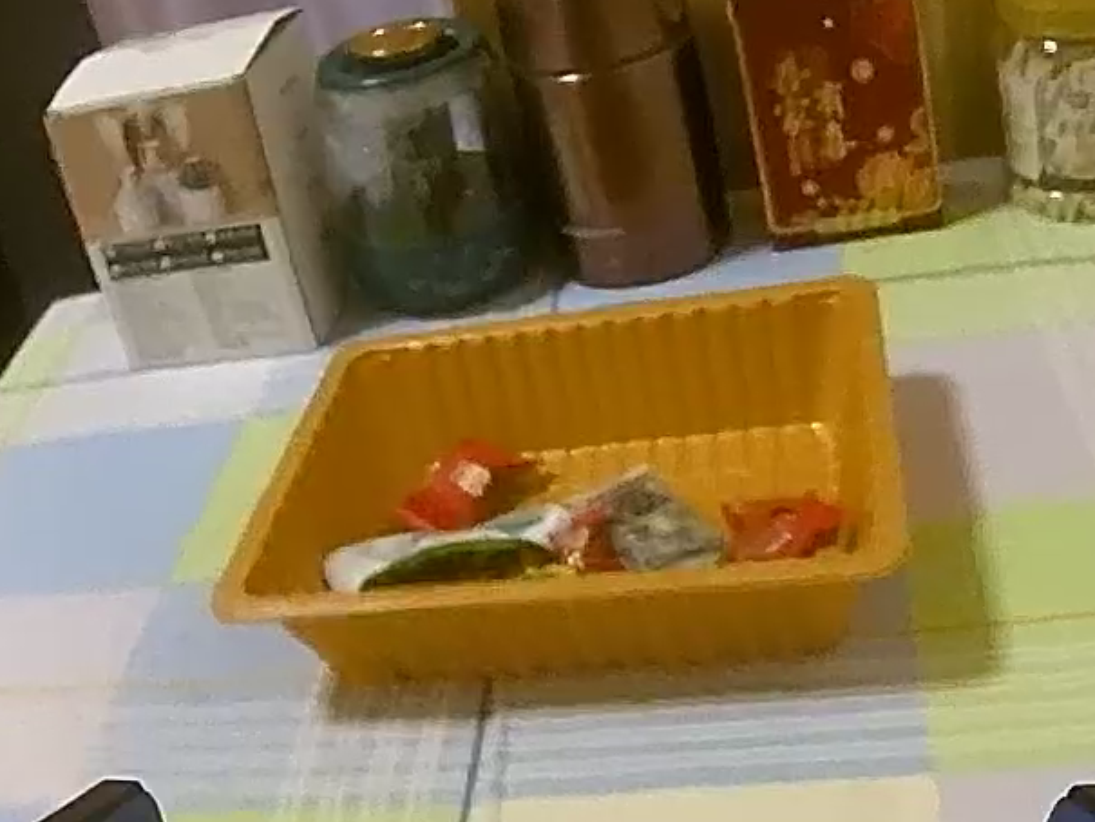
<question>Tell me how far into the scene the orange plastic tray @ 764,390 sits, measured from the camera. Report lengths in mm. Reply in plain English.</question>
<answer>The estimated depth of the orange plastic tray @ 764,390 from the camera is 651 millimeters.</answer>
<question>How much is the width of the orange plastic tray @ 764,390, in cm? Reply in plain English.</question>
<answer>The physical width of the orange plastic tray @ 764,390 comes out to 27.2 centimeters.</answer>
